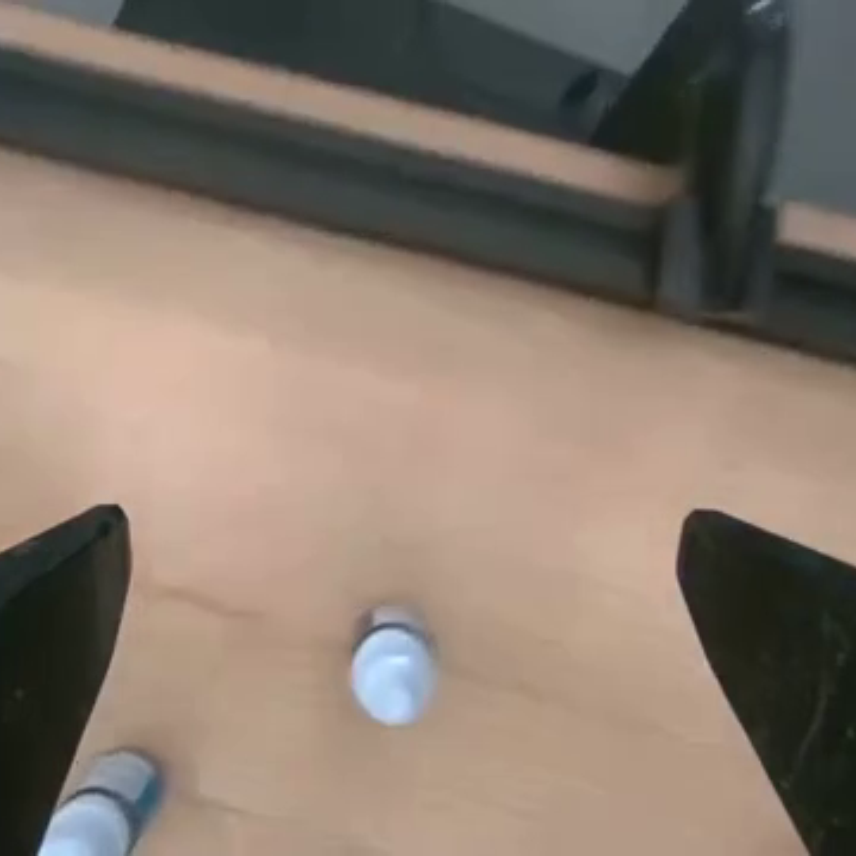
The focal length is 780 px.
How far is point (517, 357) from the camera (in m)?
0.195
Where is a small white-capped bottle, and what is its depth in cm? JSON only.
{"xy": [391, 662], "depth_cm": 14.9}
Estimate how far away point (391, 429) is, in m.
0.196
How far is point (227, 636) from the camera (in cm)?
19.6
